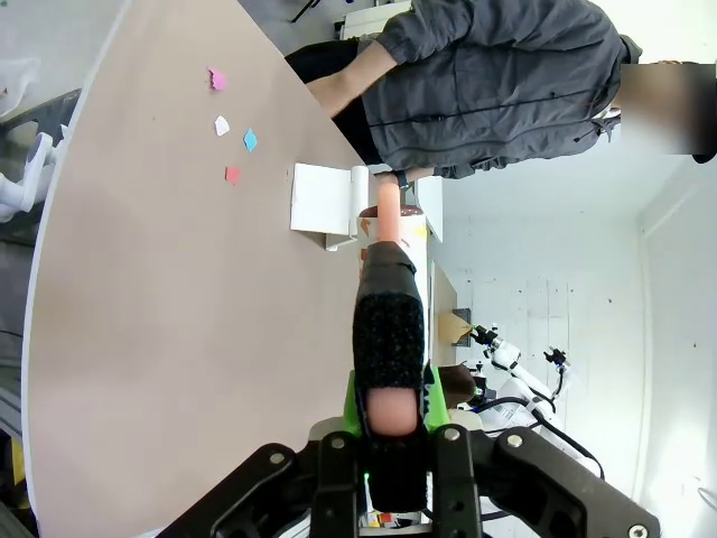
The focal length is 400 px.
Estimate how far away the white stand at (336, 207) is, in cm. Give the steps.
Physical span ≈ 10.4 cm
Edges: (291, 206), (363, 209)
Apparent span = √((363 − 291)² + (209 − 206)²) = 72 px
Distance from the camera = focal length × physical span / apparent span = 400 × 10.4 / 72 = 57.8 cm
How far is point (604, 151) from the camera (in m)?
2.81
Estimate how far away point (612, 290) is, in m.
3.65
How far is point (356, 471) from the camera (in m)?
0.10
